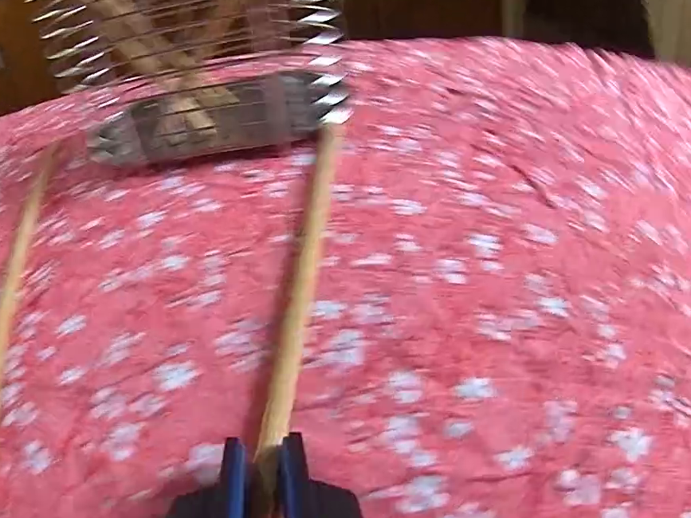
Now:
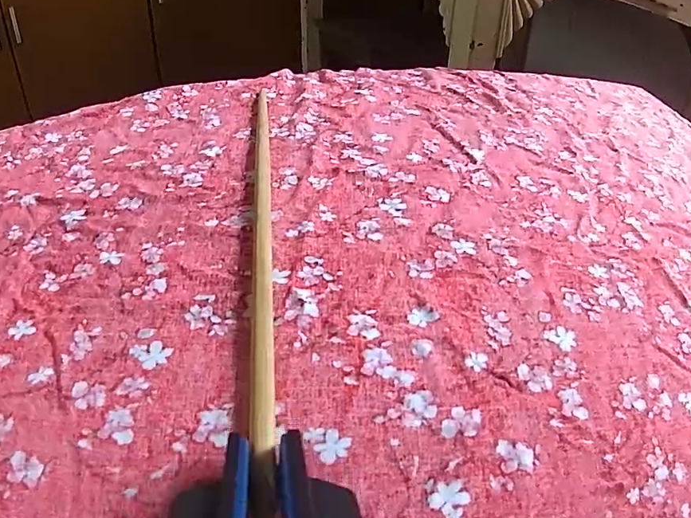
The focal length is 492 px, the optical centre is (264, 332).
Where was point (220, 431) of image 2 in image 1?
[655, 237]
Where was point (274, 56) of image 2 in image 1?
hidden
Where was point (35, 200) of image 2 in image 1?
[444, 91]
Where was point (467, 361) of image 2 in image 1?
out of view
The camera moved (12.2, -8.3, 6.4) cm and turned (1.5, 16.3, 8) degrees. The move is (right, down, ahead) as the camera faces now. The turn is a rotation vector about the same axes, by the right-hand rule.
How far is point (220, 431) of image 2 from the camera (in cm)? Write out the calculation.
In image 1: (655, 237)
Lens distortion: too large to triangulate
Depth ≈ 13.5 cm
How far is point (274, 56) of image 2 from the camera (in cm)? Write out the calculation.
In image 1: hidden, so can't triangulate
Depth ≈ 122.9 cm
